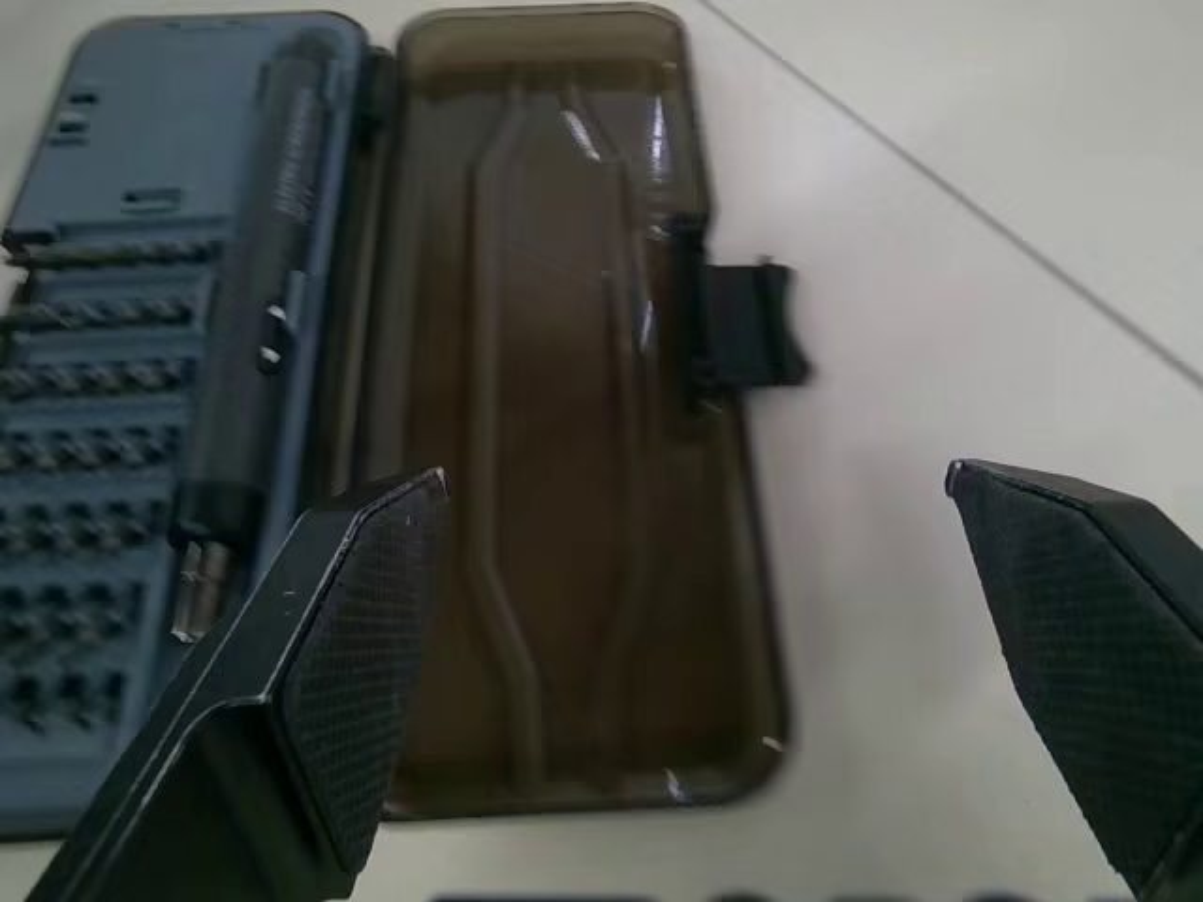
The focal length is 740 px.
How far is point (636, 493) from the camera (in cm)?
15.1
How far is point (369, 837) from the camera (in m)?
0.071
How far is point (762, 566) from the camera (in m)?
0.143
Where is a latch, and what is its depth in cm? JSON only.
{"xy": [745, 324], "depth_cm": 17.1}
